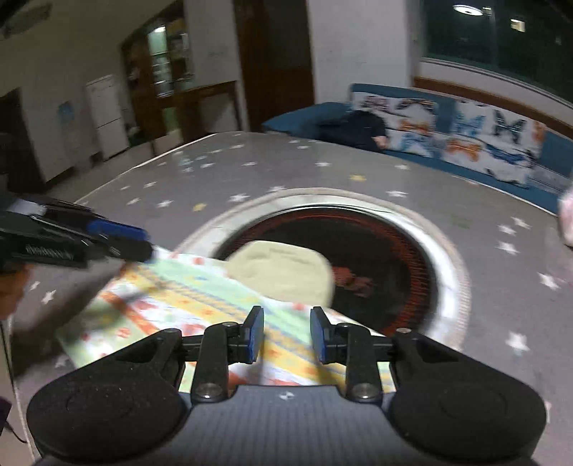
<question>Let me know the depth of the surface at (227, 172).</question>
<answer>About 47.7 cm.</answer>
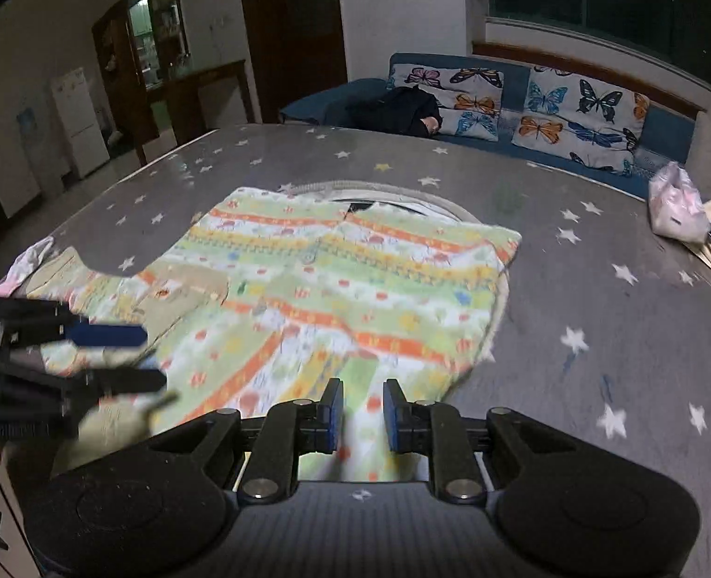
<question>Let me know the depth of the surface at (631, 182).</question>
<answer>About 111.9 cm.</answer>
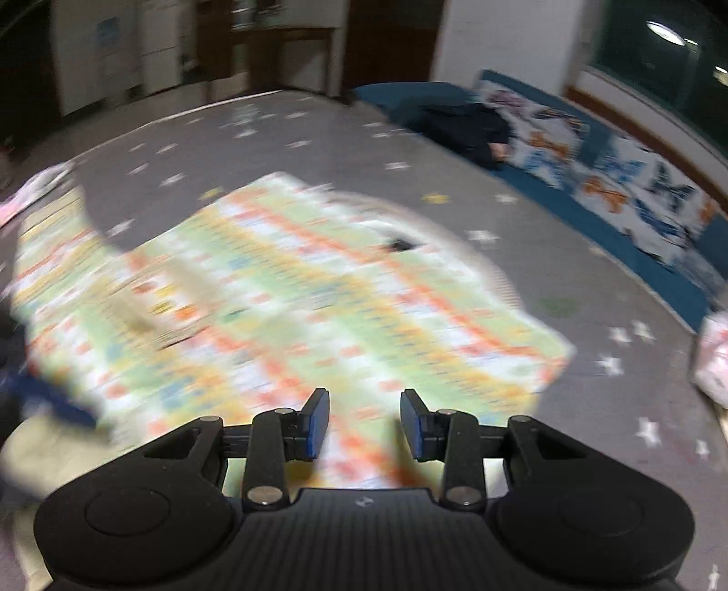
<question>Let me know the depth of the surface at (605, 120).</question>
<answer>About 121.0 cm.</answer>
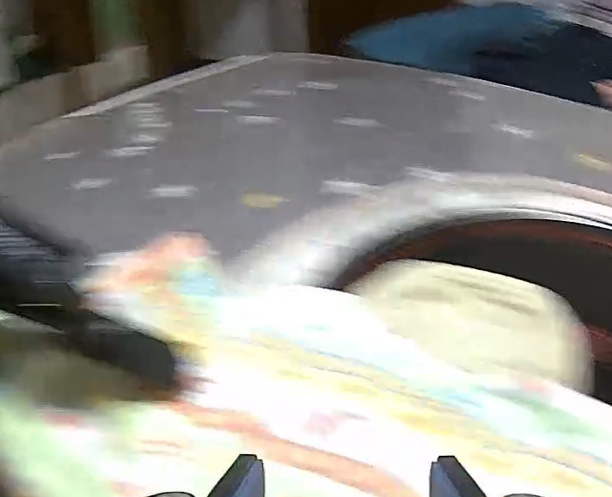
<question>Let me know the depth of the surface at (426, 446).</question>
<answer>About 20.9 cm.</answer>
